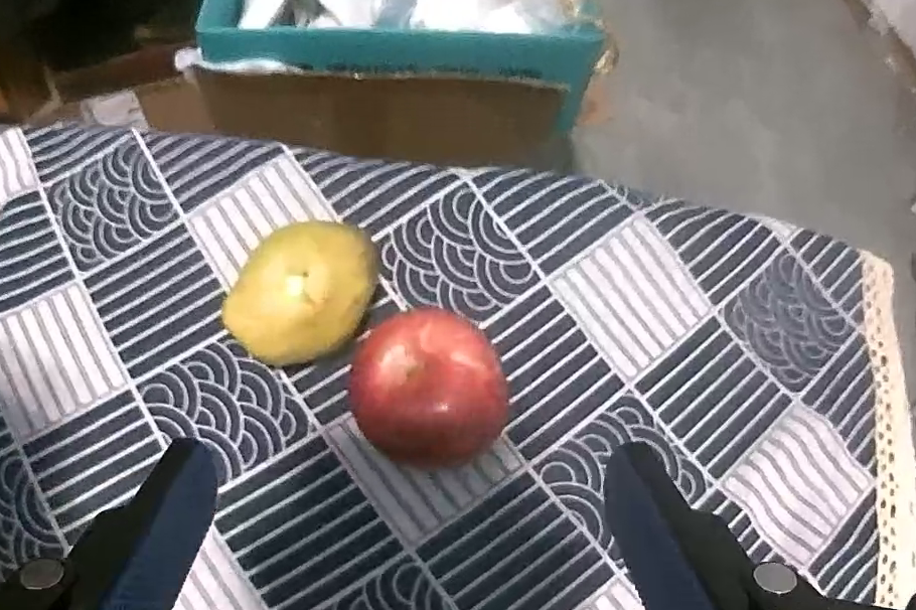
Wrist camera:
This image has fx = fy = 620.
> If the wrist turned the camera toward the yellow fruit at <300, 296>, would it be turning right or left?
left
> Which way must the camera pan, left or right, for the yellow fruit at <300, 296> to leave the frame without ever passing the middle?
right
